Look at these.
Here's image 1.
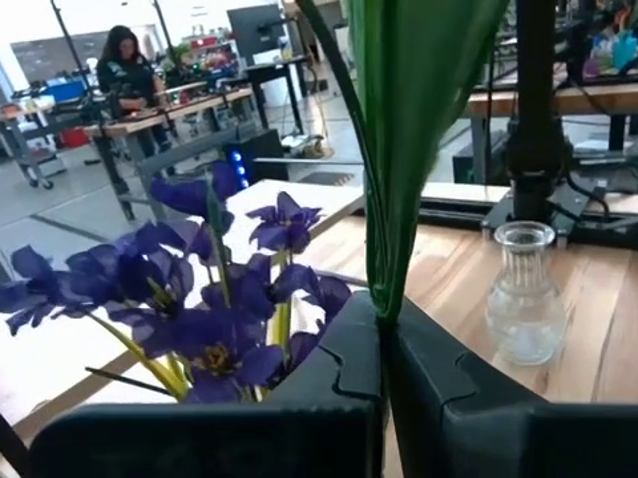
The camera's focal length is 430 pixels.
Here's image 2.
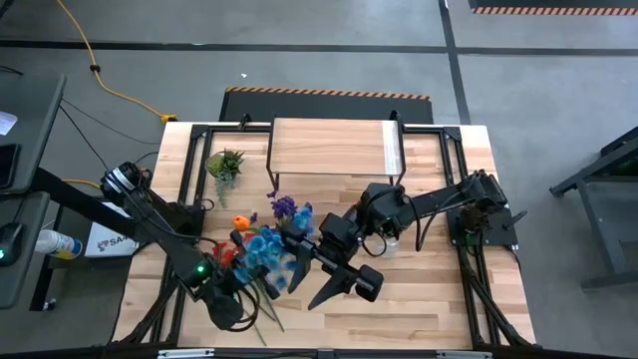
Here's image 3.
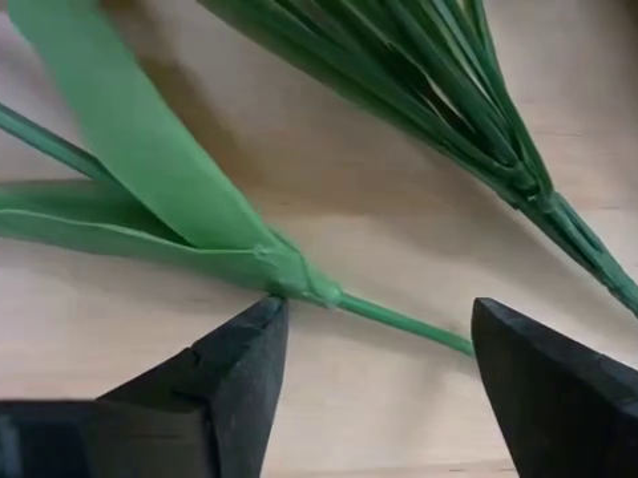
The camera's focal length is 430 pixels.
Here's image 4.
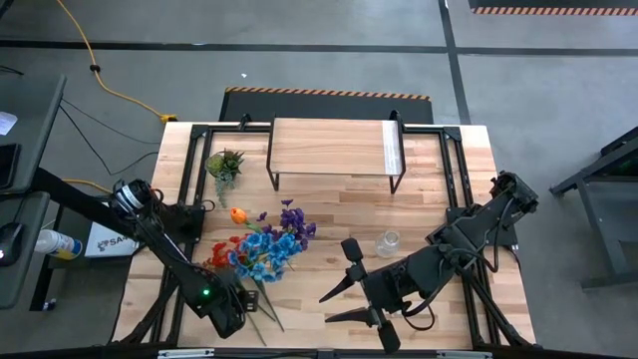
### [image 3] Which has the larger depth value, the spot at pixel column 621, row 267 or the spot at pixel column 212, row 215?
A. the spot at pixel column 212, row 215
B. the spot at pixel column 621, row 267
B

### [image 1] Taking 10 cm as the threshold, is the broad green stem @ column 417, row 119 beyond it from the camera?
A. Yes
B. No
B

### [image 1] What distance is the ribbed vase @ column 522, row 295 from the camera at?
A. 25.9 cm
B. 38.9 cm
B

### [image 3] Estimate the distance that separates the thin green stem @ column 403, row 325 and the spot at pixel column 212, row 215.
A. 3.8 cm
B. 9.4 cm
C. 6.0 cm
C

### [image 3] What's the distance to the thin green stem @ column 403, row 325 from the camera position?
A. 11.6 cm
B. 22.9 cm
A

